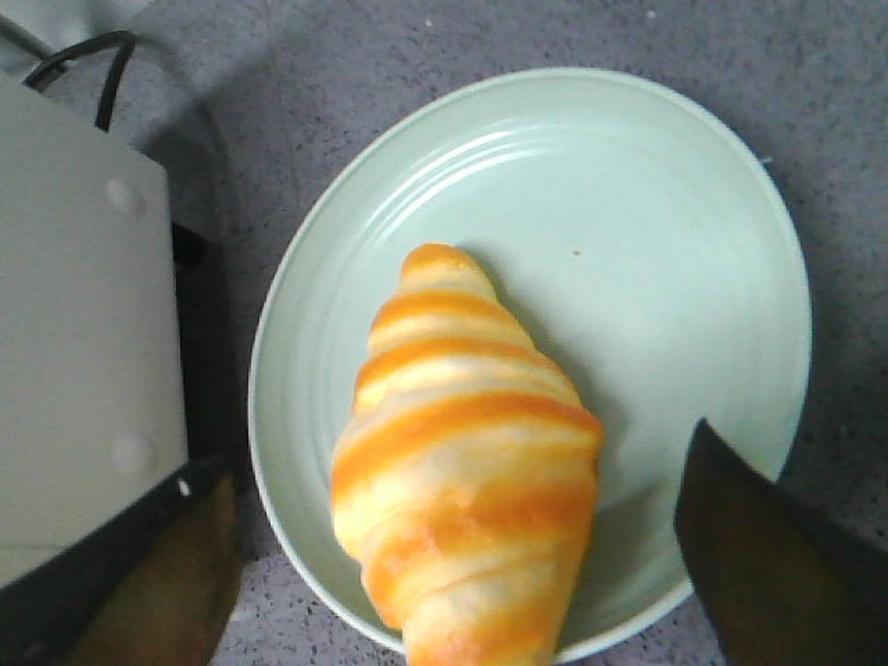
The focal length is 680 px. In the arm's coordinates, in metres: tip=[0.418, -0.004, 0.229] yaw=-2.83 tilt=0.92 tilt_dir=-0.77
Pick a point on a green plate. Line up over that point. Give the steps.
Green plate: pixel (627, 225)
Spot straight below the gripper: (640, 547)
Gap right in the picture: about 0.008 m
Gap up in the picture: about 0.103 m
Picture right, in the arm's axes = (cos(yaw), sin(yaw)) = (cos(-2.83), sin(-2.83)) = (-0.952, -0.307)
Picture up, in the arm's axes = (-sin(yaw), cos(yaw)) = (0.307, -0.952)
Move = gap right * picture right + gap up * picture up = 0.008 * (-0.952, -0.307) + 0.103 * (0.307, -0.952) = (0.024, -0.101) m
Goal = tip + move = (0.418, -0.004) + (0.024, -0.101) = (0.442, -0.105) m
Distance to move = sqrt(0.024^2 + (-0.101)^2) = 0.104 m
Lined up before moving (within 0.02 m)? 0.104 >= 0.02, so no
